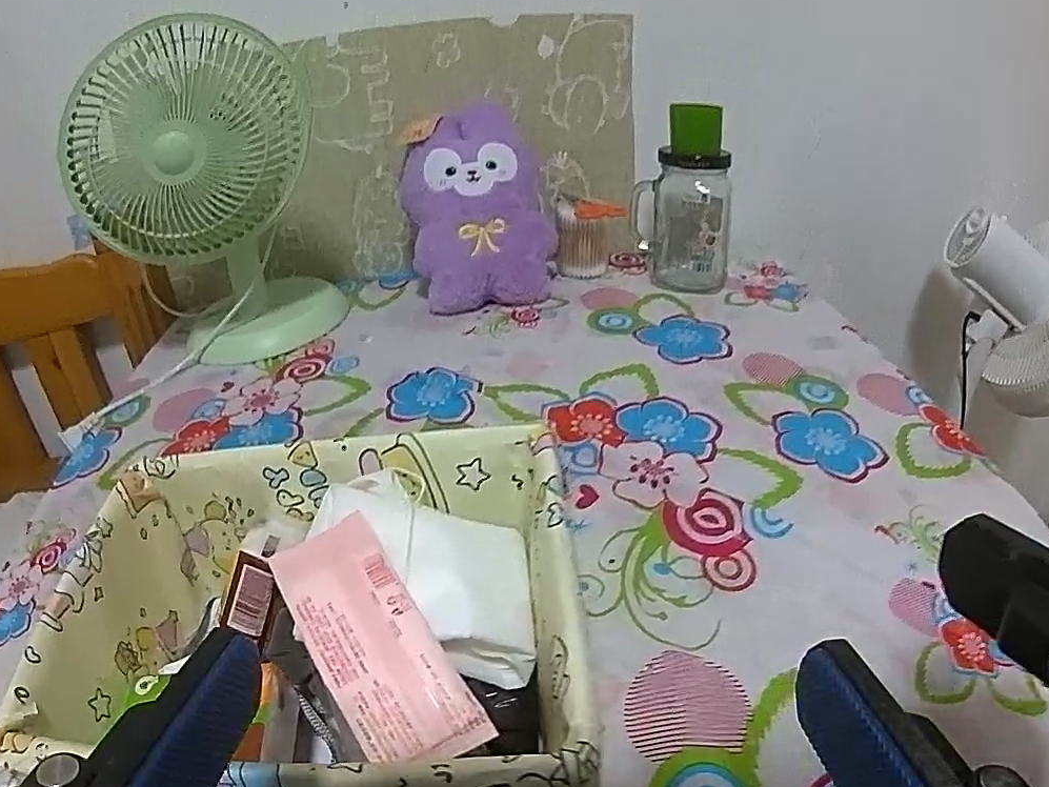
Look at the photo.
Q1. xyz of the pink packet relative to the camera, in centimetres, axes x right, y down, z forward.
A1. (-3.9, 7.4, 18.8)

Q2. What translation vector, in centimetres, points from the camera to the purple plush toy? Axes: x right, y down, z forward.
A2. (-5.4, -25.3, 57.6)

